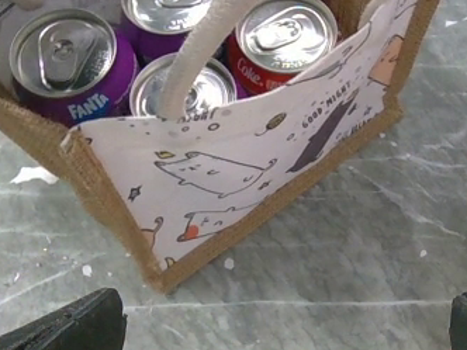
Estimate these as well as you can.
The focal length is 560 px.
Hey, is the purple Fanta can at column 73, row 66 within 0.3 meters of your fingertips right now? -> Yes.
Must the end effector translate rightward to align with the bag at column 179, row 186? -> No.
